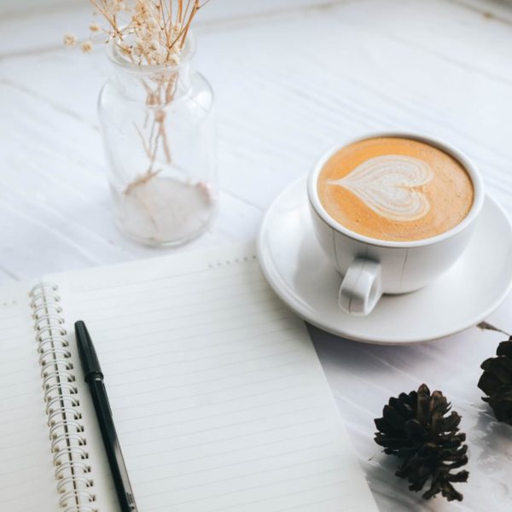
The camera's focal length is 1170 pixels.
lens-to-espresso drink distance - 64.1 cm
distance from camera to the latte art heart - 64.3 cm
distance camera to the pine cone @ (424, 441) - 58.0 cm
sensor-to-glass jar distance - 72.6 cm
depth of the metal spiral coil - 62.5 cm
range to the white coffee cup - 61.6 cm
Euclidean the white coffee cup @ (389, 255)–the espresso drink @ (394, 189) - 4.5 cm
